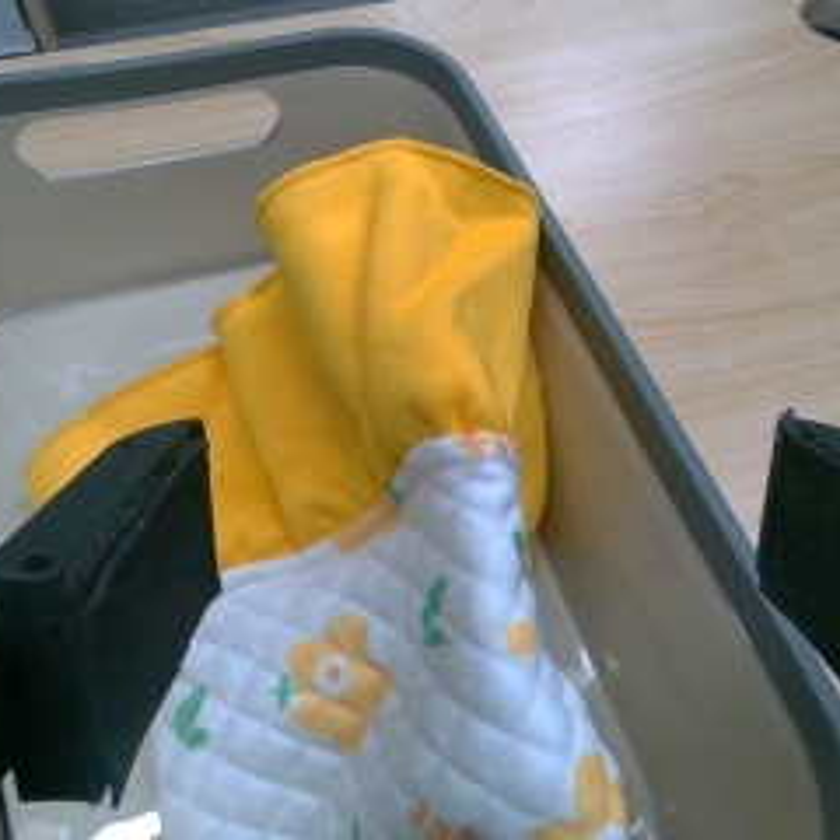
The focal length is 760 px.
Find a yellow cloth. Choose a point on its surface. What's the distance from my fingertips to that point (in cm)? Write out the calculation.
Where the fingertips would meet: at (474, 470), depth: about 11.4 cm
Yellow cloth: at (369, 358), depth: about 16.4 cm
Ahead = object depth - fingertip depth = 16.4 - 11.4 = 5.0 cm
Right of the fingertips: about -1.8 cm
Down from the fingertips: about -2.1 cm
Total distance = sqrt(ahead^2 + right^2 + down^2) = sqrt(5.0^2 + (-1.8)^2 + (-2.1)^2) = 5.7 cm
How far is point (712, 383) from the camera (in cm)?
28.8
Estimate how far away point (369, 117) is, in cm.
25.8
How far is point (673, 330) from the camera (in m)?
0.301
